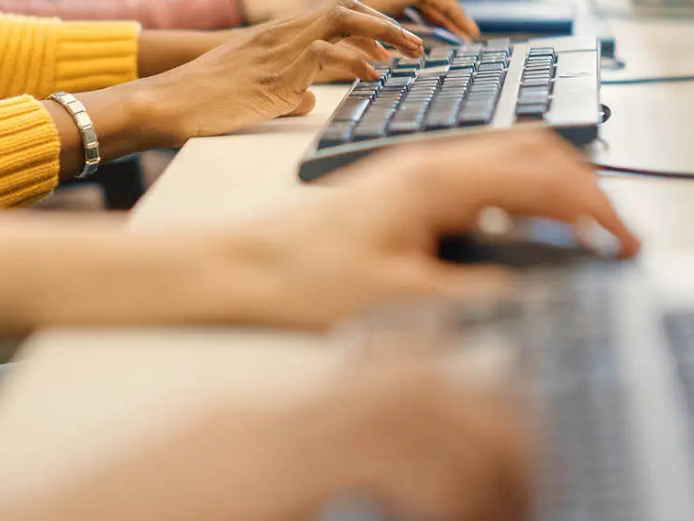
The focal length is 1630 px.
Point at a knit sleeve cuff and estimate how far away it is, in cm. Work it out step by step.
Pixel: (12, 151)
Opposite edges: (0, 101), (23, 203)
Size in the image = √((23 − 0)² + (203 − 101)²) = 105 px
Real size ≈ 6.4 cm
Distance = focal length × real size / size in the image = 1630 × 6.4 / 105 = 99.4 cm
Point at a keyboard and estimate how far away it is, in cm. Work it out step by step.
Pixel: (467, 97)
Opposite edges: (304, 158), (599, 70)
Size in the image = √((599 − 304)² + (158 − 70)²) = 308 px
Real size ≈ 18.1 cm
Distance = focal length × real size / size in the image = 1630 × 18.1 / 308 = 95.8 cm
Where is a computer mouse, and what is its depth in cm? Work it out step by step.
Pixel: (523, 249)
Opposite edges: (438, 249), (609, 249)
Size in the image = 609 − 438 = 171 px
Real size ≈ 8.0 cm
Distance = focal length × real size / size in the image = 1630 × 8.0 / 171 = 76.3 cm
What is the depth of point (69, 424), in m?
0.691
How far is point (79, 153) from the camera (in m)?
1.076
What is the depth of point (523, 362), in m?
0.662
